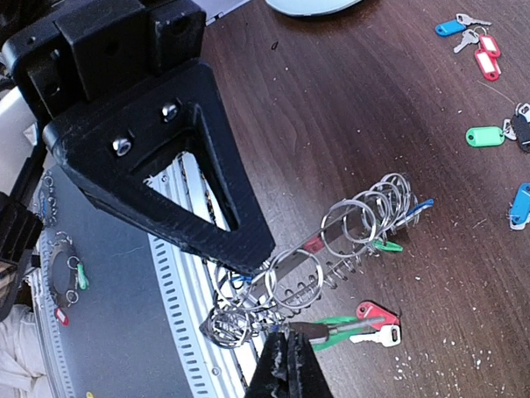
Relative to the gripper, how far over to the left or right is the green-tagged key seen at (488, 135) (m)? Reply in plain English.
The TCP must translate sideways to align with the green-tagged key seen at (488, 135), by 0.230 m right.
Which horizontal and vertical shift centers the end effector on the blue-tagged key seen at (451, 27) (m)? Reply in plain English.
To face the blue-tagged key seen at (451, 27) head-on, the hand should translate 0.228 m right and 0.157 m up.
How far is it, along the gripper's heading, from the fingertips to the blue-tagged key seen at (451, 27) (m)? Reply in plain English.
The approach depth from the fingertips to the blue-tagged key seen at (451, 27) is about 0.319 m.
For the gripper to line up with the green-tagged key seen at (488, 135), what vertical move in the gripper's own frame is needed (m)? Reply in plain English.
Relative to where the jaws point in the wrist view, the green-tagged key seen at (488, 135) is 0.028 m up.
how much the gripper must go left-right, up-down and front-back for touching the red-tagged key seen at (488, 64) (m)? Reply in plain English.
Measured from the fingertips in the gripper frame, the red-tagged key seen at (488, 64) lies 0.258 m right, 0.111 m up and 0.268 m forward.
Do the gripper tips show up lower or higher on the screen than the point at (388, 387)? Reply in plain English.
The gripper tips are higher in the picture.
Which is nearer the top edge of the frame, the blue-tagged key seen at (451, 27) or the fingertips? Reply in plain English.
The blue-tagged key seen at (451, 27) is nearer the top of the frame than the fingertips.
